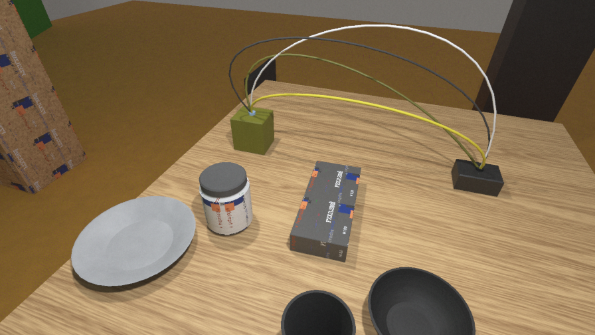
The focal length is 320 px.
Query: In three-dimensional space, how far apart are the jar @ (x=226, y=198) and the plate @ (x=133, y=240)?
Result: 6.6 inches
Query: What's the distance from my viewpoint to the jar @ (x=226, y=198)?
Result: 18.1 inches
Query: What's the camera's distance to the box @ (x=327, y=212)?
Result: 19.6 inches
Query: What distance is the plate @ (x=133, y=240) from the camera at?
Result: 19.3 inches
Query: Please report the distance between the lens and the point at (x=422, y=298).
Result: 16.3 inches
